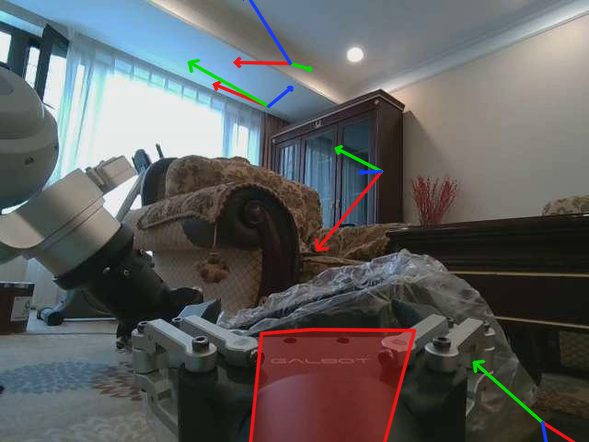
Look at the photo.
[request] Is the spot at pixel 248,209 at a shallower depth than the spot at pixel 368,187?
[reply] Yes.
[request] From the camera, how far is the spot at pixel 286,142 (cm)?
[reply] 424
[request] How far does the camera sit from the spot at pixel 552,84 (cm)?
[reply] 264
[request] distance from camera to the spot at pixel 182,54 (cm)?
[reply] 335
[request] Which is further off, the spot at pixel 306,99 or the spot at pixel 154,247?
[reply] spot at pixel 306,99
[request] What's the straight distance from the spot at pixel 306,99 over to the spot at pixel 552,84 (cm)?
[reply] 226
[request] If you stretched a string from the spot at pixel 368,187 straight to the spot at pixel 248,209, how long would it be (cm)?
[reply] 230
